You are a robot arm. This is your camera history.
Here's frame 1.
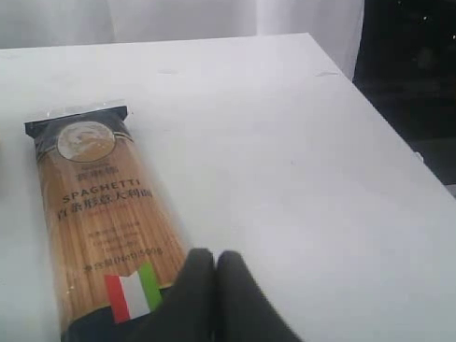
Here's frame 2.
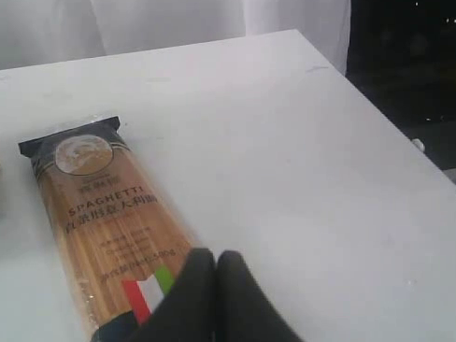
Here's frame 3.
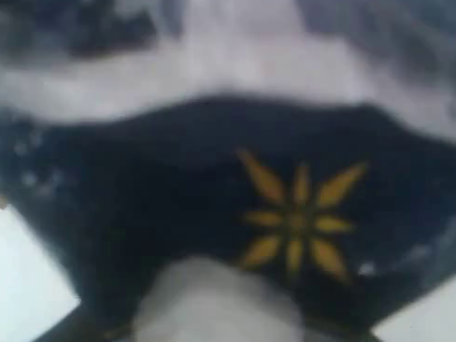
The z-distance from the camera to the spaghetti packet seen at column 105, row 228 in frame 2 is 337 millimeters.
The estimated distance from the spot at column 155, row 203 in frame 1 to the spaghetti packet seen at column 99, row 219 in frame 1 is 45 millimeters.
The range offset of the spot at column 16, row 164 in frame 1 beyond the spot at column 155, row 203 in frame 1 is 89 millimeters.
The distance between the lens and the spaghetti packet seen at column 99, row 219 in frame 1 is 332 millimeters.
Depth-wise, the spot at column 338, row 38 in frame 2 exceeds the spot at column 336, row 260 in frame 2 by 535 millimeters.
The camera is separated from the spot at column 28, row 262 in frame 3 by 299 millimeters.
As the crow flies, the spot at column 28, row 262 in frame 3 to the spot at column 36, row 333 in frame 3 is 45 millimeters.
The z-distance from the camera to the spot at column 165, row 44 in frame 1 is 704 millimeters.
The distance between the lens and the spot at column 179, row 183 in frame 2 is 423 millimeters.
